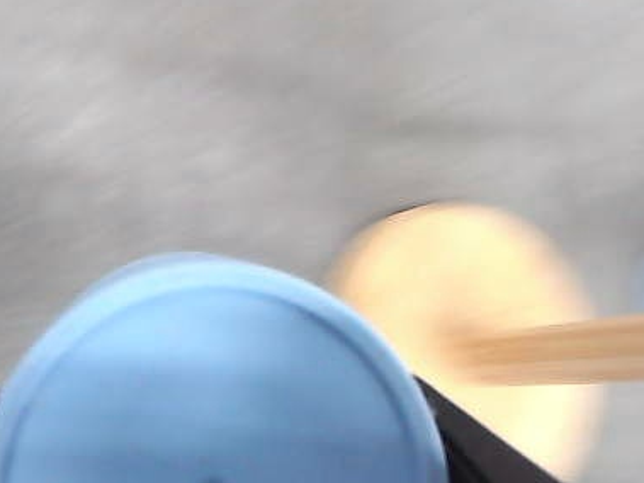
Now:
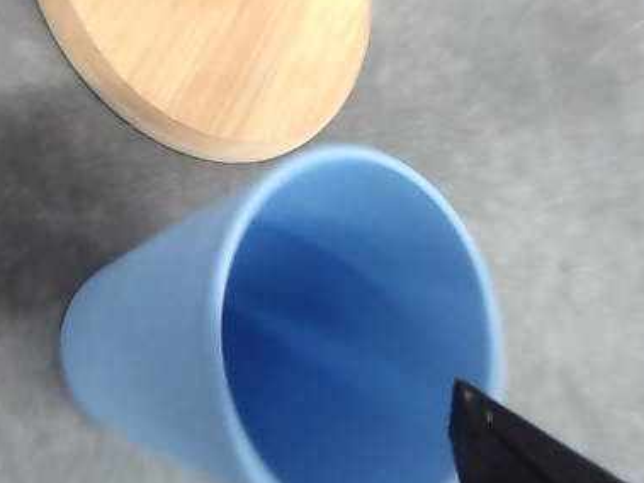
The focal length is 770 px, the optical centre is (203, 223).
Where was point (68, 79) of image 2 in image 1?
hidden
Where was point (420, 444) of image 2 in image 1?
out of view
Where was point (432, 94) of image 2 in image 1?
[642, 473]
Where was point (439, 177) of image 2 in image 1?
out of view
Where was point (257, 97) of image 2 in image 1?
out of view
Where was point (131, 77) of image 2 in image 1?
hidden
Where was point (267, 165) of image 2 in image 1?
out of view
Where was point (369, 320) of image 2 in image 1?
out of view
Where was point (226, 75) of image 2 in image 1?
hidden
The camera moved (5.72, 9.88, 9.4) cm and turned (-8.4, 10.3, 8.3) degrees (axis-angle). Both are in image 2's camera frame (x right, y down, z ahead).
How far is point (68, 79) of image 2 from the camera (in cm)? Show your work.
Same point in image 1: hidden, so can't triangulate
Depth ≈ 26.1 cm
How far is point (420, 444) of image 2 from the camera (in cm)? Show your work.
Same point in image 1: out of view, so can't triangulate
Depth ≈ 18.4 cm
